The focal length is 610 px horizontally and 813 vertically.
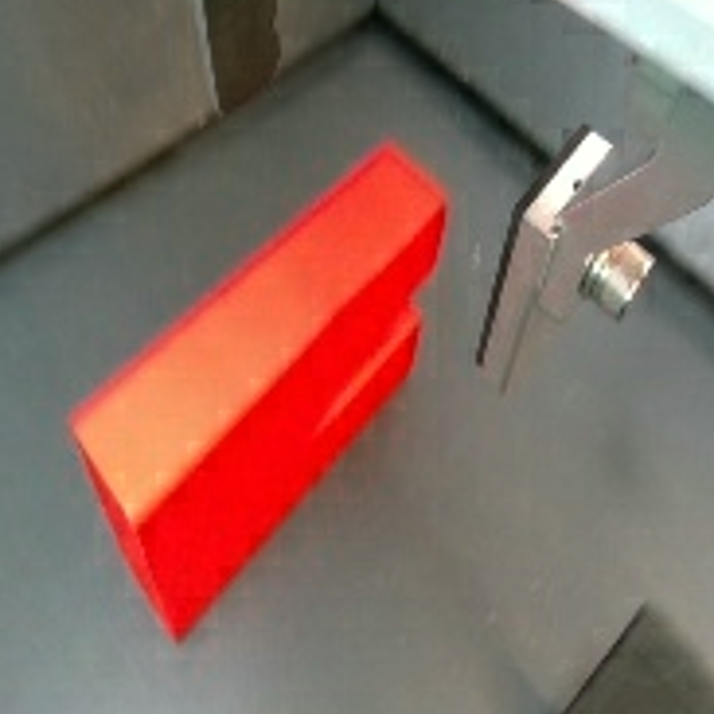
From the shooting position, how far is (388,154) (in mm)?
170

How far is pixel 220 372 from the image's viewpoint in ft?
0.440

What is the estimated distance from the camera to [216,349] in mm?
137

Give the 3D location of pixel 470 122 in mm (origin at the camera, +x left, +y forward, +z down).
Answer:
(-52, 280, -81)

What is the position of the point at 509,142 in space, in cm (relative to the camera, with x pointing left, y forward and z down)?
(-6.9, 27.6, -7.3)

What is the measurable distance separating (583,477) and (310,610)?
0.096 meters

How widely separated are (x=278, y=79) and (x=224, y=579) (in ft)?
0.590

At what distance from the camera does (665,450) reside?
0.700 feet

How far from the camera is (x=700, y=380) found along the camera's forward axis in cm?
22.8

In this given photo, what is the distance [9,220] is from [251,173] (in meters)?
0.093

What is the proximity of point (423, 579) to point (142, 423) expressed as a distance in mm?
95

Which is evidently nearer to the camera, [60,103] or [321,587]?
[321,587]

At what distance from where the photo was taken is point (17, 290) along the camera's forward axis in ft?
0.703

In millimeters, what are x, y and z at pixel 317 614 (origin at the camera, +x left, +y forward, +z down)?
(11, 177, 55)

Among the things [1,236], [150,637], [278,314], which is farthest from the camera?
[1,236]

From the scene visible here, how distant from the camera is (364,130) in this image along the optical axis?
0.886 feet

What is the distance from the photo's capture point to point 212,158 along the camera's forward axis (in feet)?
0.830

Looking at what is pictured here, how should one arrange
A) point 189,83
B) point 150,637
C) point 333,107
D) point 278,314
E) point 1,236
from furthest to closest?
point 333,107
point 189,83
point 1,236
point 150,637
point 278,314

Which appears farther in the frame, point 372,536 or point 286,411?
point 372,536

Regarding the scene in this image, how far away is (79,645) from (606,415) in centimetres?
17.7

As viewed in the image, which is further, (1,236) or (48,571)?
(1,236)

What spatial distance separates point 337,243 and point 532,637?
0.339 ft

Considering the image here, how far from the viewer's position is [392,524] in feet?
0.628
